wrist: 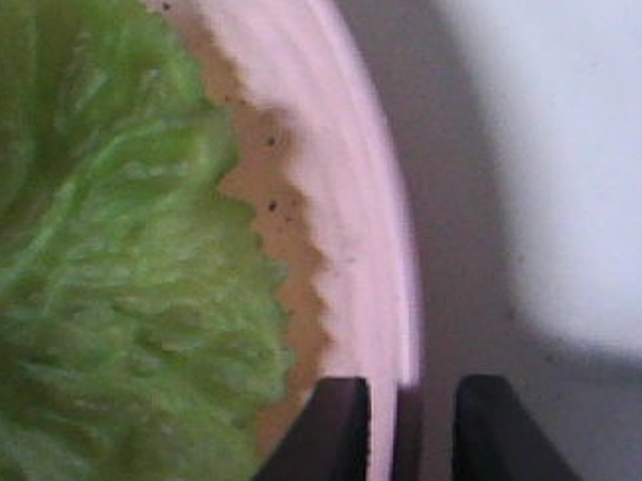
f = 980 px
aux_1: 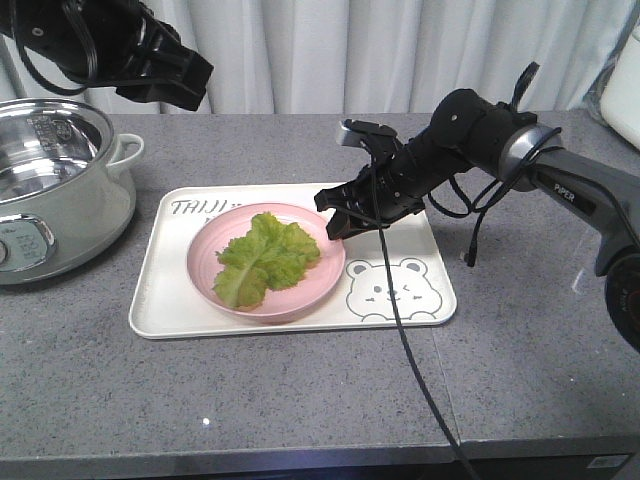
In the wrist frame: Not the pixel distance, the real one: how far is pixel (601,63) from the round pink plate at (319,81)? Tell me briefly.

It comes to 4.5 cm.

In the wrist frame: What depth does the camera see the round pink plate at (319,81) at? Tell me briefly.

15.9 cm or so.

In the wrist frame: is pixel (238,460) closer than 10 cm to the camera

no

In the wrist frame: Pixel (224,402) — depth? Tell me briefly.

Estimated at 15.6 cm.

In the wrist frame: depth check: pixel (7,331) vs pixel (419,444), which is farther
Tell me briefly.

The farther one is pixel (7,331).

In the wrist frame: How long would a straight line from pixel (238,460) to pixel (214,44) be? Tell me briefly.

Straight line: 7.0 cm.

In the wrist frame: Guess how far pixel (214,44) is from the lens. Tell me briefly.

Looks like 17.1 cm.

